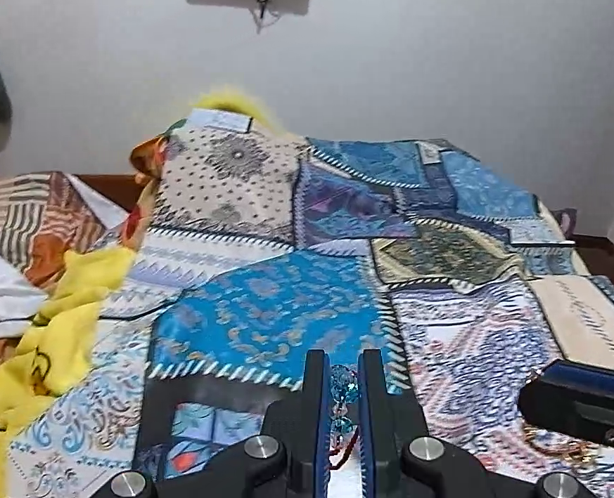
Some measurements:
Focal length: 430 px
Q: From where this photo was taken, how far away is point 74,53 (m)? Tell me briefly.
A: Somewhere near 1.254m.
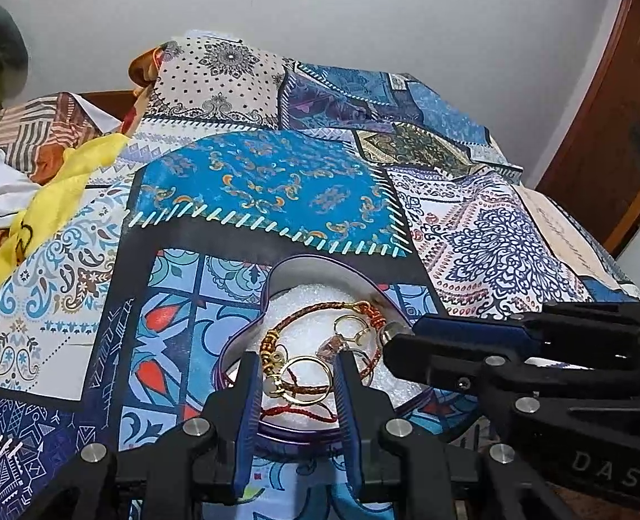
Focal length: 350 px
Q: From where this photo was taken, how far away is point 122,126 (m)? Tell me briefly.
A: Somewhere near 0.543m.
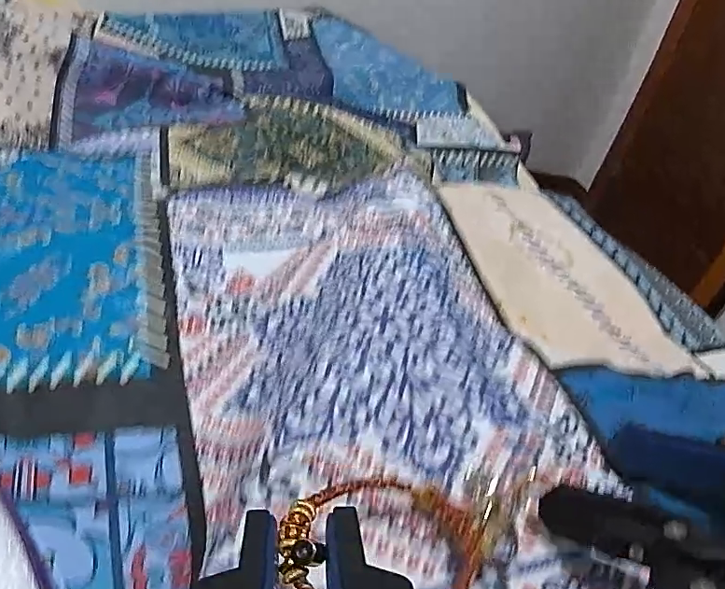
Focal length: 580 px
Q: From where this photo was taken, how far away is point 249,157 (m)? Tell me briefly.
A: Somewhere near 0.440m.
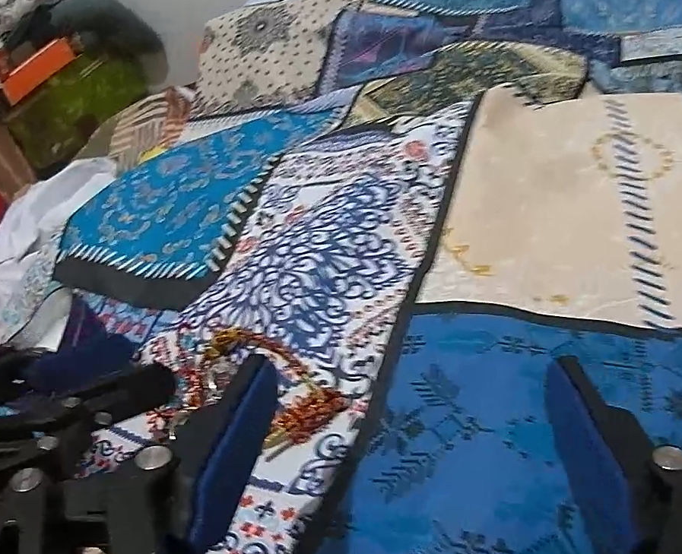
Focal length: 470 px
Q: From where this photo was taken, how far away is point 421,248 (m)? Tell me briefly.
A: Somewhere near 0.221m.
